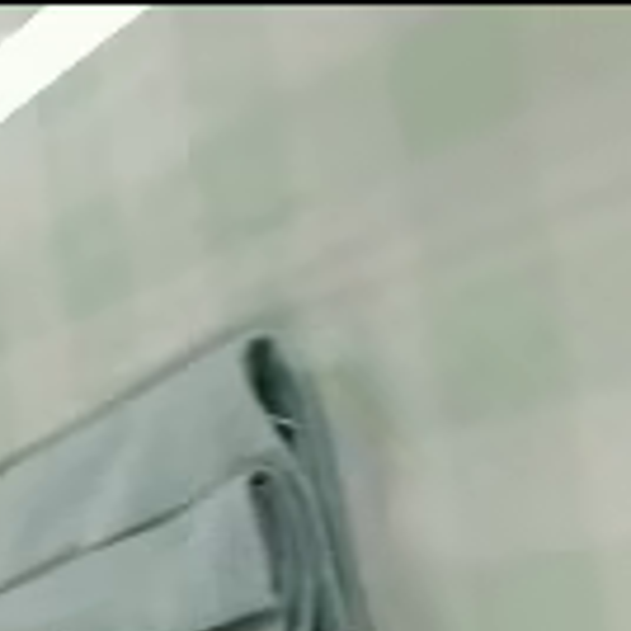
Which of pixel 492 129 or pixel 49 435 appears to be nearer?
pixel 492 129

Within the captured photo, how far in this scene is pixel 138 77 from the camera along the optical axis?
373mm

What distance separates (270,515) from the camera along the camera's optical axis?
0.342 meters

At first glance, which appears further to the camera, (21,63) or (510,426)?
(21,63)

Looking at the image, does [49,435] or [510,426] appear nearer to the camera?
[510,426]

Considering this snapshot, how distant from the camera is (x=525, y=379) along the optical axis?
0.957 feet

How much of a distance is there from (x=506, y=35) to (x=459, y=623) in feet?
0.520

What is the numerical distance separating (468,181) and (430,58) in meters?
0.035

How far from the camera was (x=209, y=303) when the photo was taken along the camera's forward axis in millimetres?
357

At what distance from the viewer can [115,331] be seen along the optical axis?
1.260 ft

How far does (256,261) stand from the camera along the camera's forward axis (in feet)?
1.129

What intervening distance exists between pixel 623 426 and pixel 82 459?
199 millimetres

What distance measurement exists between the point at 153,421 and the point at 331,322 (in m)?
0.084

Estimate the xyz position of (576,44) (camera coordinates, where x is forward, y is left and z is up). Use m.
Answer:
(0.281, -0.062, 0.064)

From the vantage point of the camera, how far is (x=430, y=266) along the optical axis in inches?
12.11

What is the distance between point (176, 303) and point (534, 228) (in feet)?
0.422

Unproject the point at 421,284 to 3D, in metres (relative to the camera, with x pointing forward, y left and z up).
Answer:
(0.309, -0.029, 0.008)

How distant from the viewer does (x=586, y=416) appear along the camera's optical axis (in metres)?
0.282

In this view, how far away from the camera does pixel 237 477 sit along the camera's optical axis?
344mm

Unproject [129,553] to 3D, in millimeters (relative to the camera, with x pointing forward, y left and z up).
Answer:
(379, 67, -85)
